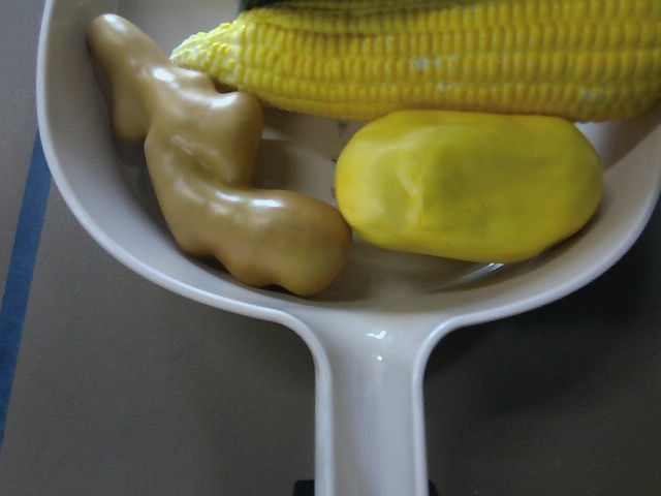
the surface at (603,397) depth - 0.196 metres
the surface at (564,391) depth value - 0.195 metres
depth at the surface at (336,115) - 0.174 metres
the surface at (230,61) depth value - 0.171 metres
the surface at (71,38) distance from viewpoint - 0.177 metres
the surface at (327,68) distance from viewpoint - 0.163 metres
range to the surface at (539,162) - 0.153 metres
